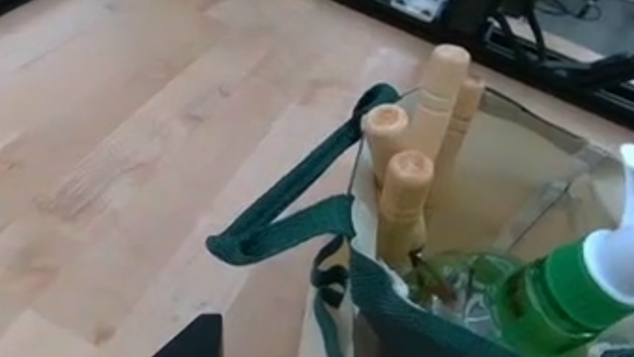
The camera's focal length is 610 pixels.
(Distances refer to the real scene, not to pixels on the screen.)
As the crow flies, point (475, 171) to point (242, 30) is 334 millimetres.
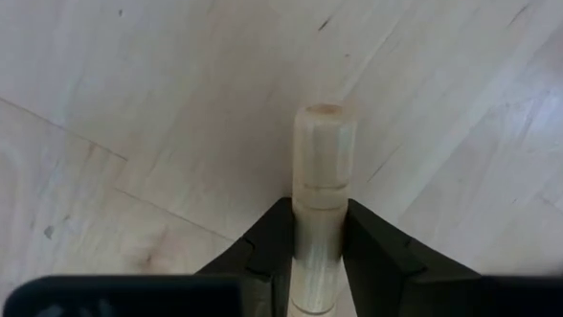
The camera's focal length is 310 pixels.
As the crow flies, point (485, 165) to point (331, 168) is 57 millimetres.
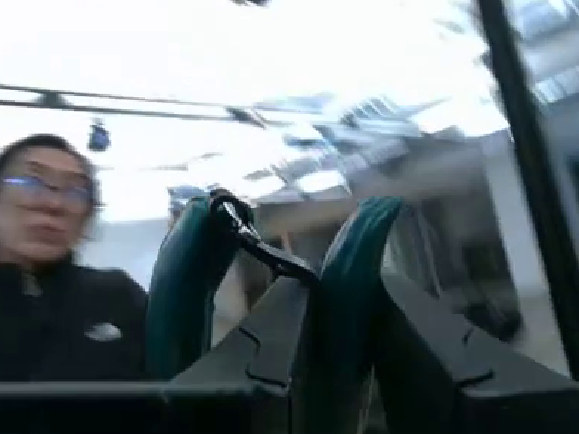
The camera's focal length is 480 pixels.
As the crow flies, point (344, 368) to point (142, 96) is 3661 millimetres.
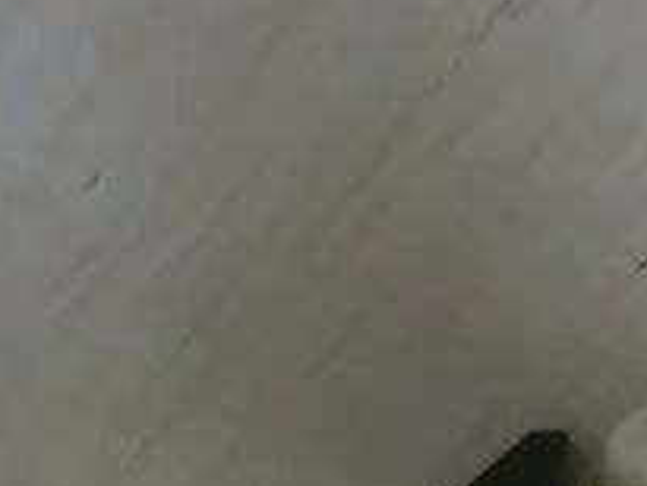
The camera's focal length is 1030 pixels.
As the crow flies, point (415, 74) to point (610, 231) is 25 millimetres.
